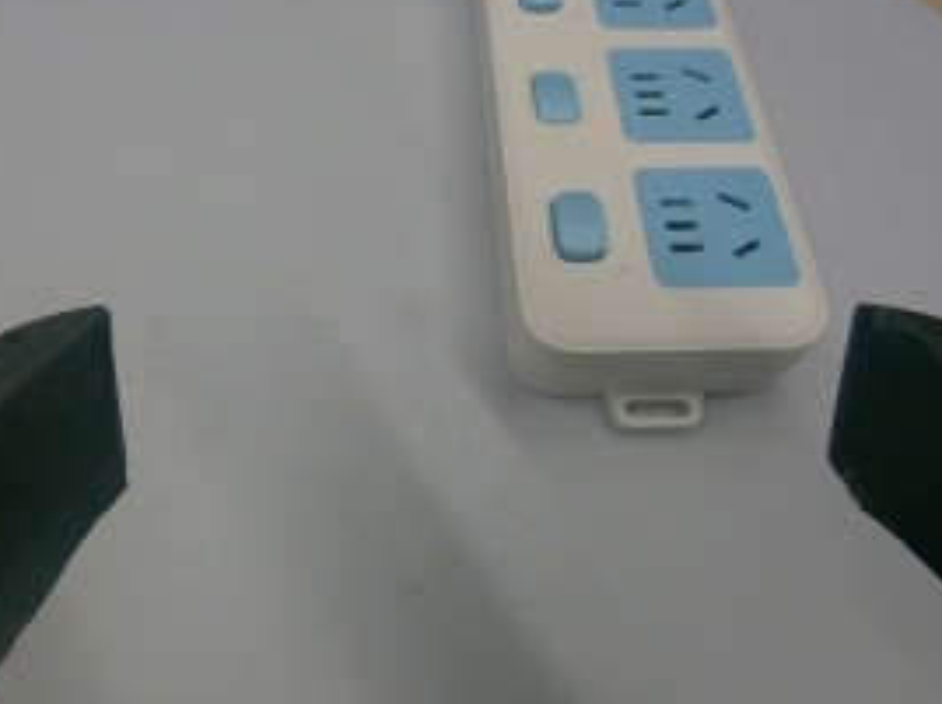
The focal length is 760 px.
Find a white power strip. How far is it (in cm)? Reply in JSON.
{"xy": [663, 306], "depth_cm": 17.0}
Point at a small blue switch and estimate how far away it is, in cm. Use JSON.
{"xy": [576, 215], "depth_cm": 18.0}
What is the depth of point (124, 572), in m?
0.168
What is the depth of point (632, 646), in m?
0.161
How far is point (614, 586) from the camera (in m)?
0.167
